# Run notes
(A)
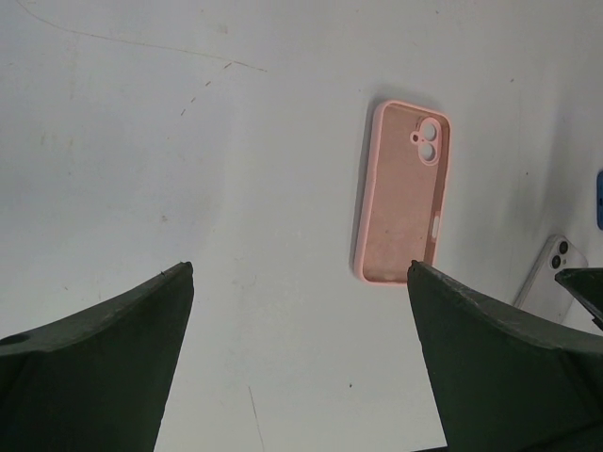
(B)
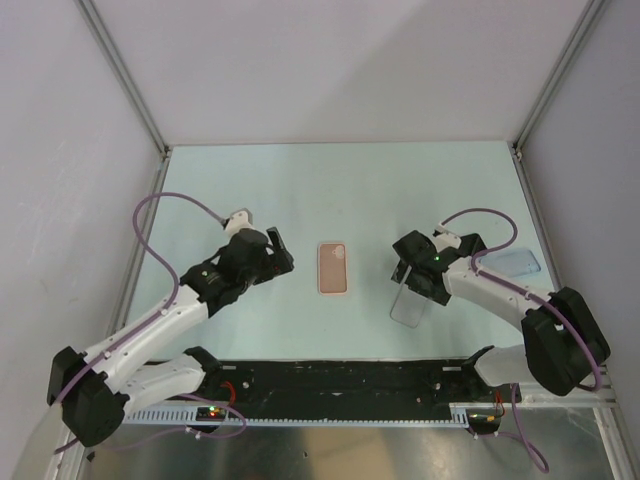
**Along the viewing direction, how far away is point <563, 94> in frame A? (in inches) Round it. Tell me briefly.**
Point <563, 94> in frame A sits about 15 inches away.

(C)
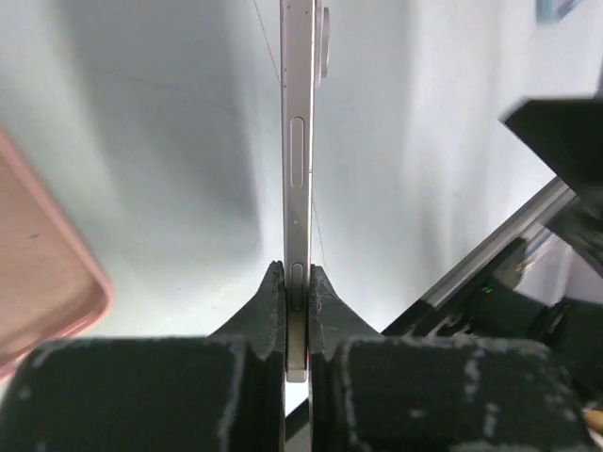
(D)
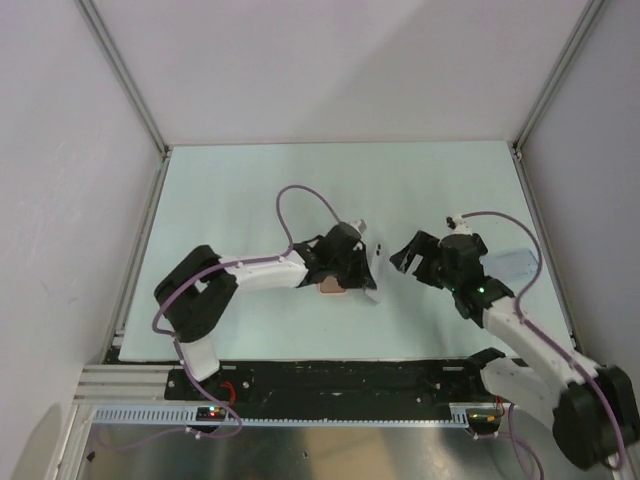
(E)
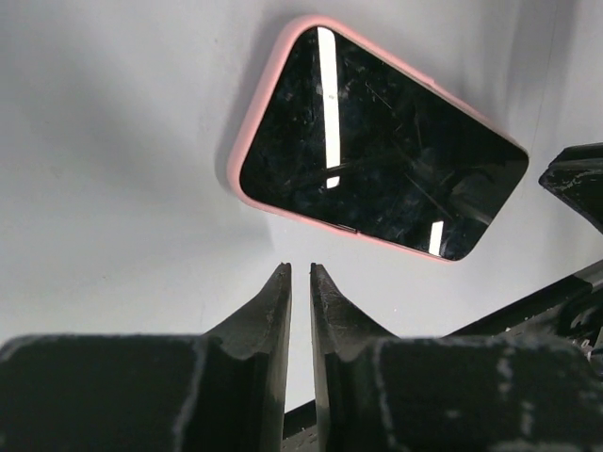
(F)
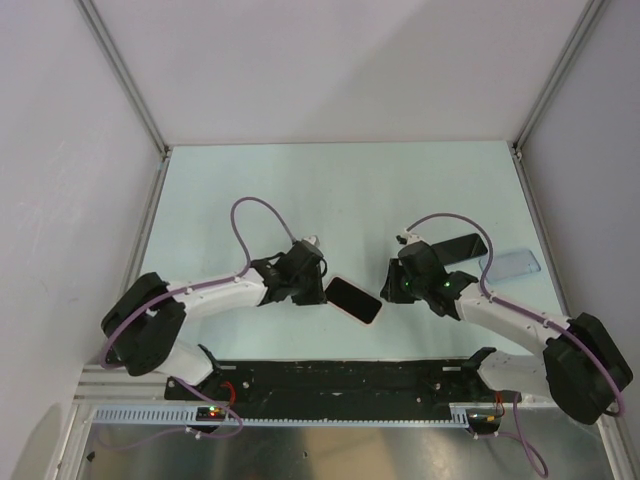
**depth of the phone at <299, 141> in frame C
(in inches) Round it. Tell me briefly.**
4 inches from the camera.

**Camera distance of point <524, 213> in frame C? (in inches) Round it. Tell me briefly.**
About 16 inches.

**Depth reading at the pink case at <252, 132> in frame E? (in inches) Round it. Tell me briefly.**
Approximately 5 inches.

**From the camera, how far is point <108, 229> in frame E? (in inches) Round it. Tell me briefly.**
Depth: 5 inches.

